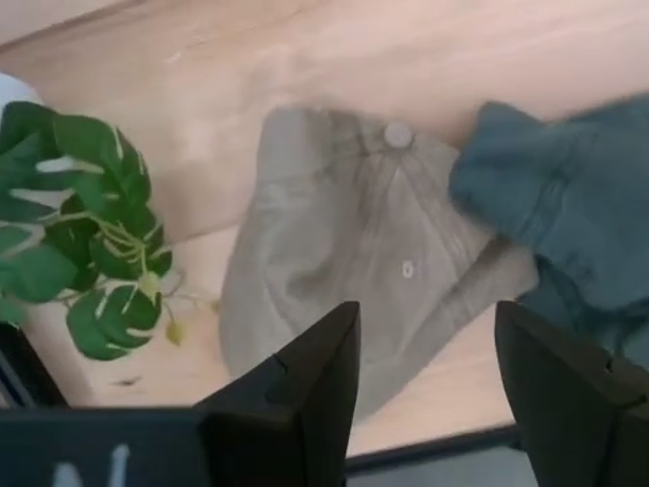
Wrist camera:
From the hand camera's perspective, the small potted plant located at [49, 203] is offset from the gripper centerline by 6 millimeters up.
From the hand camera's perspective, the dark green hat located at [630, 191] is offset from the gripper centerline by 8 millimeters up.
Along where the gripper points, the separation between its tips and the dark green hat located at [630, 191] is 117 millimeters.
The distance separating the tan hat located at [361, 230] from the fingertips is 142 millimeters.
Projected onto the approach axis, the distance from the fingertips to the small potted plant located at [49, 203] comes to 101 millimeters.
